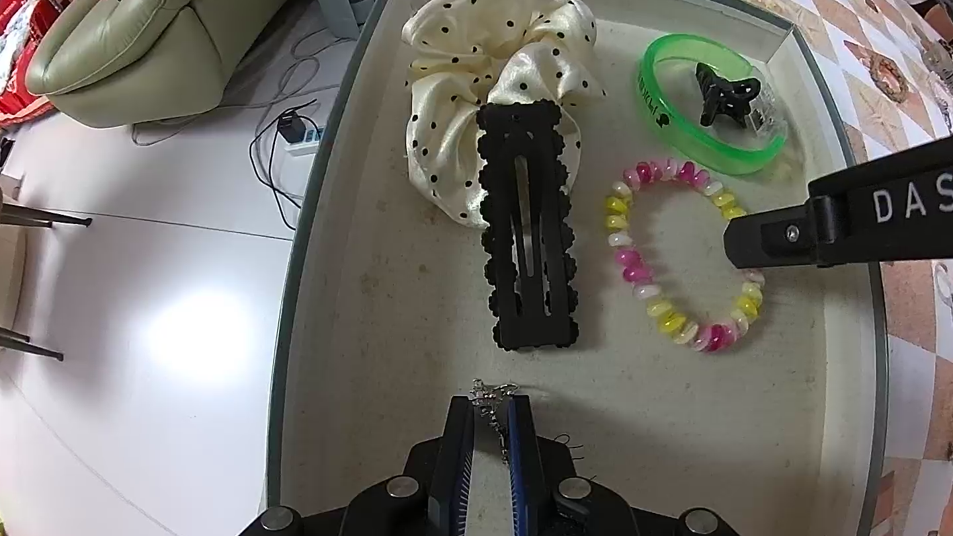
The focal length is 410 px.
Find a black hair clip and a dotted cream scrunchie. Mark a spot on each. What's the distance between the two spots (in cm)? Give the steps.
Black hair clip: pixel (530, 271), depth: about 13.0 cm
Dotted cream scrunchie: pixel (482, 44), depth: about 12.5 cm
Gap across the image: about 8.4 cm
Depth gap = 13.0 - 12.5 = 0.5 cm
Distance = sqrt(gap across the image^2 + depth gap^2) = sqrt(8.4^2 + 0.5^2) = 8.4 cm
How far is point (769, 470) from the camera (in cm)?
12.4
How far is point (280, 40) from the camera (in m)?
0.882
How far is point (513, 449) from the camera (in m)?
0.095
